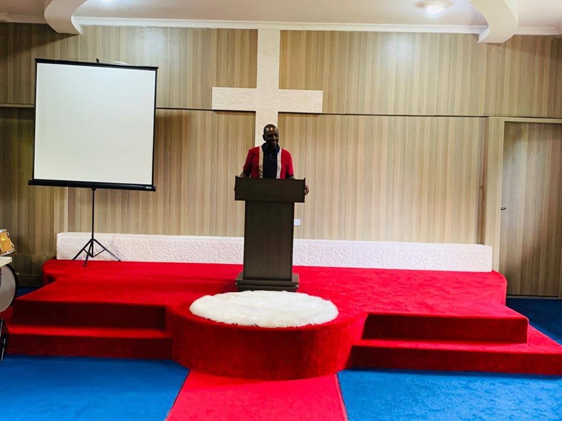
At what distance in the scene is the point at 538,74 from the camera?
5078mm

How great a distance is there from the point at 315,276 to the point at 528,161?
2681 mm

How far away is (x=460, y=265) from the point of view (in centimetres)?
504

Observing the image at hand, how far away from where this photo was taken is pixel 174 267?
480cm

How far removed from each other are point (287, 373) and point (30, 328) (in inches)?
71.6

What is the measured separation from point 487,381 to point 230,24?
4.01 meters

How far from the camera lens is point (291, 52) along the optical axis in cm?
511

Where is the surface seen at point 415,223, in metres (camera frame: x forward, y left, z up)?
(5.18, -1.42, -0.14)

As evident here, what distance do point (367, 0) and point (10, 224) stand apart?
4.26 metres

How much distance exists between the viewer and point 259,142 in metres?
5.12

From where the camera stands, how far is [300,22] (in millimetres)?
5035

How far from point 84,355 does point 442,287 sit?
2.89m

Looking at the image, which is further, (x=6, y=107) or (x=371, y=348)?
(x=6, y=107)

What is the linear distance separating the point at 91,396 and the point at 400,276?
2985mm

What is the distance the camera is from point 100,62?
5.03m

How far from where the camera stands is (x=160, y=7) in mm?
4746

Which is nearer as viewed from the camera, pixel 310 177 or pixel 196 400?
pixel 196 400

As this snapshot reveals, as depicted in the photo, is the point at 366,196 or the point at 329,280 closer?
the point at 329,280

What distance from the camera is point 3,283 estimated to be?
3898 mm

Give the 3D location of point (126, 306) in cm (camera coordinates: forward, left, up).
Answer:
(341, 107, -66)

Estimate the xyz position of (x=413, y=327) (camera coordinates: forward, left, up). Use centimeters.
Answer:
(335, -90, -79)

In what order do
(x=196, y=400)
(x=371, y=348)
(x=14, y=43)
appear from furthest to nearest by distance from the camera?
(x=14, y=43) → (x=371, y=348) → (x=196, y=400)

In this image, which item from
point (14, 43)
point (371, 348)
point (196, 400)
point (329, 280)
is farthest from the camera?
point (14, 43)
